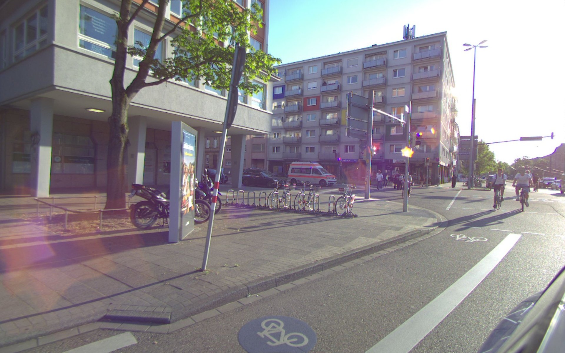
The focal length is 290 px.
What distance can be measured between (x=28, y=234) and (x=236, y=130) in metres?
15.7

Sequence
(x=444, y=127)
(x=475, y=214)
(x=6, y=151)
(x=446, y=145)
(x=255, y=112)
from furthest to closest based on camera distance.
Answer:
(x=446, y=145), (x=444, y=127), (x=255, y=112), (x=6, y=151), (x=475, y=214)

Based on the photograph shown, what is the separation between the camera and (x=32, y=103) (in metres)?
12.5

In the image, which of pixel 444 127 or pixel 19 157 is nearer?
pixel 19 157

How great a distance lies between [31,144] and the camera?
12.5 m

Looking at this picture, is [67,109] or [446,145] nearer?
[67,109]

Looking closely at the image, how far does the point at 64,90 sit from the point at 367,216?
11.9 metres

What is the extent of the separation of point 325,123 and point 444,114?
1792 centimetres

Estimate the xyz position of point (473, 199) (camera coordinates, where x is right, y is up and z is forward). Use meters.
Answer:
(11.25, -1.47, 16.92)

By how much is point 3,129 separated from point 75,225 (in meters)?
11.9

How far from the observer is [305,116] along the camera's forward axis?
175 ft

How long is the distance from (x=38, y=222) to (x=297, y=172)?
80.4 feet

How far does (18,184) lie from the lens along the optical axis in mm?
14960

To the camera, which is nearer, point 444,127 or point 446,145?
point 444,127

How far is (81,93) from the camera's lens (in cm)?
1119

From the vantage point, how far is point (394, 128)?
148 ft

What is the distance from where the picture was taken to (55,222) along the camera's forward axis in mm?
7261

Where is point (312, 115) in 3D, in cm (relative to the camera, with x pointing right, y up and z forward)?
(655, 1069, 5659)

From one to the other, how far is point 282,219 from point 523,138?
41.1m

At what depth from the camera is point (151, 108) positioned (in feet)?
44.6

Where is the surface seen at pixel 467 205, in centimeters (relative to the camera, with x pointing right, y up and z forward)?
(913, -151, 1414)

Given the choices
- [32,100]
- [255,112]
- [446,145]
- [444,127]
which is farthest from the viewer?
[446,145]

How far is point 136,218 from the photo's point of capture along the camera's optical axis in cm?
669
